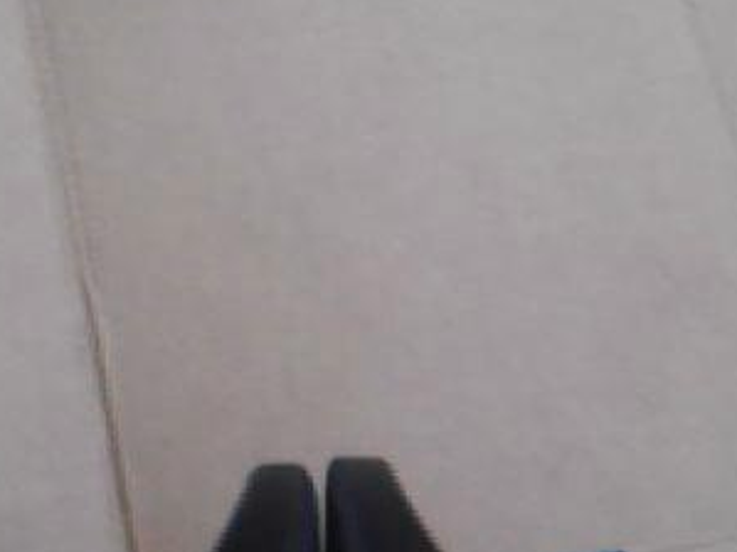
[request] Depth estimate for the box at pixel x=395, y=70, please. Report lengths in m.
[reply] 0.32
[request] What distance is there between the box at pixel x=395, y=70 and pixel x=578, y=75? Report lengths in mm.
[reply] 48
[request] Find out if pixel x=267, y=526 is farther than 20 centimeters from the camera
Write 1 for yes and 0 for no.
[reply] 0
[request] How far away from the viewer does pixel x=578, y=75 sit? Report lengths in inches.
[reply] 13
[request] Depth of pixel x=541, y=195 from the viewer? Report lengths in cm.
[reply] 32
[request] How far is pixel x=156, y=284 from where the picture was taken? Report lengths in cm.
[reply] 30
